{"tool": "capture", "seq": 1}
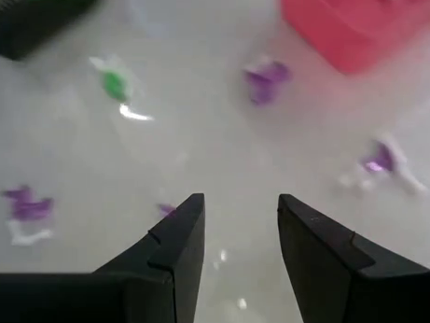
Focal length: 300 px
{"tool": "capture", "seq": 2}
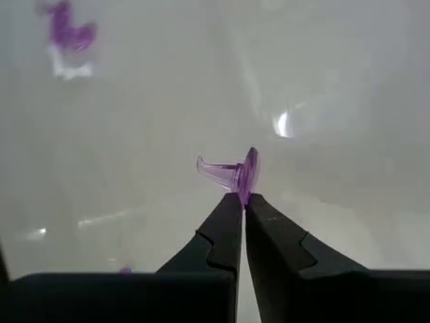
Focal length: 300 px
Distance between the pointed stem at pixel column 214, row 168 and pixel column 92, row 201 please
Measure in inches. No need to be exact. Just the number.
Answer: 4
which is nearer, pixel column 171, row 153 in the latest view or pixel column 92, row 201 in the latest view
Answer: pixel column 171, row 153 in the latest view
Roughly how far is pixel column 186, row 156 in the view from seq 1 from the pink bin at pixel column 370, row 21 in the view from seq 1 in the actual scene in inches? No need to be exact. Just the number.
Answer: 8
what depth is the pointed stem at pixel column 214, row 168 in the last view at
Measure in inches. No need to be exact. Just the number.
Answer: 8
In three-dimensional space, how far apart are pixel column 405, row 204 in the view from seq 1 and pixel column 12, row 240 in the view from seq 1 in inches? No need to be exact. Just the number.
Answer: 14
